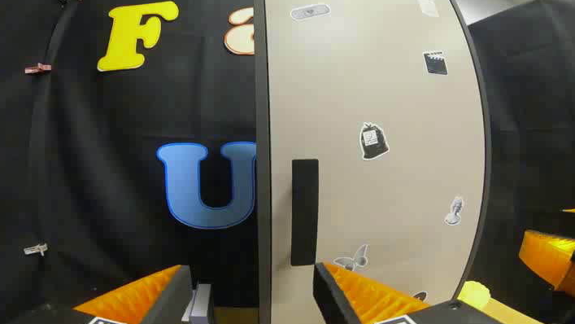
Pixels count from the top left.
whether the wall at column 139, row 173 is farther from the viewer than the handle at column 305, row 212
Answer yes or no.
Yes.
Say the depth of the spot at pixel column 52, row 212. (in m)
0.63 m.
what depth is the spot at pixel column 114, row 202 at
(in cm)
70 cm.
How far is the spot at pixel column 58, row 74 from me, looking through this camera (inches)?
24 in.
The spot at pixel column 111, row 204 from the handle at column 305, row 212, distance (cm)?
73 cm.
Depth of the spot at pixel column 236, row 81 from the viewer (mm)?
776 mm.
